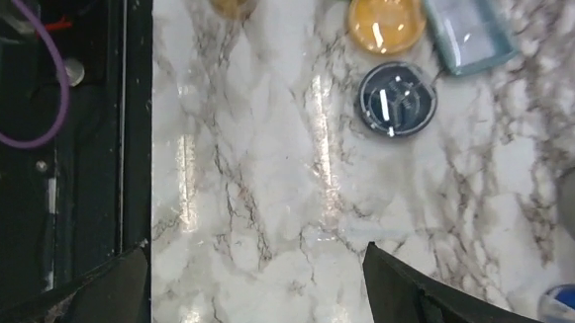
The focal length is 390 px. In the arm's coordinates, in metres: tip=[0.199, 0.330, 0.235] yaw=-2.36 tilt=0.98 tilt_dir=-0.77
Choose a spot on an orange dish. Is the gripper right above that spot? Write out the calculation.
Orange dish: at (386, 20)
Spot straight below the gripper: (269, 254)
Offset right in the image ≈ 0.119 m
Offset up in the image ≈ 0.230 m
Image right, in the arm's axes = (cos(yaw), sin(yaw)) = (cos(-2.36), sin(-2.36)) = (-0.710, -0.704)
Image up, in the arm's axes = (-sin(yaw), cos(yaw)) = (0.704, -0.710)
Move = offset right × image right + offset up × image up = 0.119 × (-0.710, -0.704) + 0.230 × (0.704, -0.710) = (0.077, -0.247) m
Goal = tip + move = (0.199, 0.330) + (0.077, -0.247) = (0.276, 0.083) m
Length of the move = √(0.077² + (-0.247)²) = 0.259 m
Lined up (within 0.02 m)? 0.259 ≥ 0.02, so no
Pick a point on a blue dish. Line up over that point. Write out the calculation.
Blue dish: at (469, 28)
Spot straight below the gripper: (269, 254)
Offset right in the image ≈ 0.202 m
Offset up in the image ≈ 0.221 m
Image right, in the arm's axes = (cos(yaw), sin(yaw)) = (cos(-2.36), sin(-2.36)) = (-0.710, -0.704)
Image up, in the arm's axes = (-sin(yaw), cos(yaw)) = (0.704, -0.710)
Move = offset right × image right + offset up × image up = 0.202 × (-0.710, -0.704) + 0.221 × (0.704, -0.710) = (0.012, -0.299) m
Goal = tip + move = (0.199, 0.330) + (0.012, -0.299) = (0.211, 0.031) m
Length of the move = √(0.012² + (-0.299)²) = 0.299 m
Lined up before moving (within 0.02 m)? 0.299 ≥ 0.02, so no
